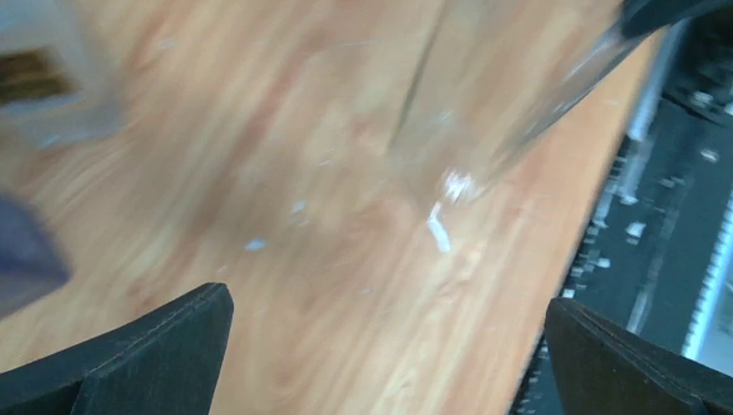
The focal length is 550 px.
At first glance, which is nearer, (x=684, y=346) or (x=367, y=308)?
(x=367, y=308)

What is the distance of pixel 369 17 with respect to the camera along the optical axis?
0.44 metres

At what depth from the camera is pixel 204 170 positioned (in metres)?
0.40

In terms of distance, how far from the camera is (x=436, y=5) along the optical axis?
1.501 feet

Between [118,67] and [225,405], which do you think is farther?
[118,67]

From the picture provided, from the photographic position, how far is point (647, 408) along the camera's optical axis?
3.39 inches

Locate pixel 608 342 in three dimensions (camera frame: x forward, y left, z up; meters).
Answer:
(0.104, -0.047, -0.026)

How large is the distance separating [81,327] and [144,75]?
0.588 ft

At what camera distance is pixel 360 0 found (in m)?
0.44

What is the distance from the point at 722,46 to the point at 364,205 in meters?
0.38

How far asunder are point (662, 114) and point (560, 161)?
11.7 cm

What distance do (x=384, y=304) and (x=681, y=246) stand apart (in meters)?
0.27

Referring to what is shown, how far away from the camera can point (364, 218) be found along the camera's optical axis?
41.1cm

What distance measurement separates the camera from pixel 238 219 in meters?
0.39

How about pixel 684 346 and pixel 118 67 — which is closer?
pixel 118 67

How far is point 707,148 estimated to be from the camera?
0.48 metres

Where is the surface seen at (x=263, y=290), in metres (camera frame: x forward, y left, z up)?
(0.387, 0.073, -0.059)
